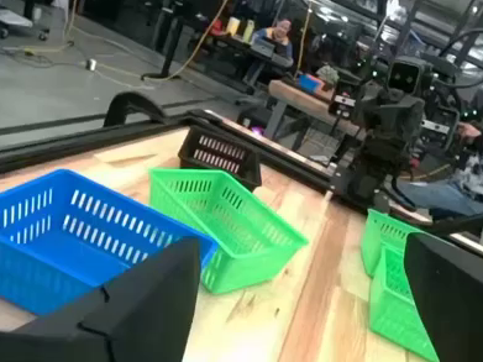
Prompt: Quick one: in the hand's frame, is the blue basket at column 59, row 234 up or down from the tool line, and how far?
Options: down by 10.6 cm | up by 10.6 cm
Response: down by 10.6 cm

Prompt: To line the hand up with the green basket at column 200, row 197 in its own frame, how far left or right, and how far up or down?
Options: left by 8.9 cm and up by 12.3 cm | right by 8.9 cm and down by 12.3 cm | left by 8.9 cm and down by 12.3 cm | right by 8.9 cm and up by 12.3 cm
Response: left by 8.9 cm and down by 12.3 cm

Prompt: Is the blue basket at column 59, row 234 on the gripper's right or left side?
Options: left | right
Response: left

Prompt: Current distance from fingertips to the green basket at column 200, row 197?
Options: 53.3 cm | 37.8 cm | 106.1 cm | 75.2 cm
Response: 37.8 cm

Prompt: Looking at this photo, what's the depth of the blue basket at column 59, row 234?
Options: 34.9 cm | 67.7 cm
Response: 34.9 cm

